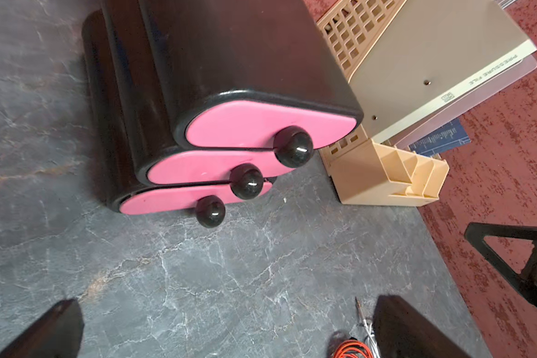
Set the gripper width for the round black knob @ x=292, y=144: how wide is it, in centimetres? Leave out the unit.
2.8

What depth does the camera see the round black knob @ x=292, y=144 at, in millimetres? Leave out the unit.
229

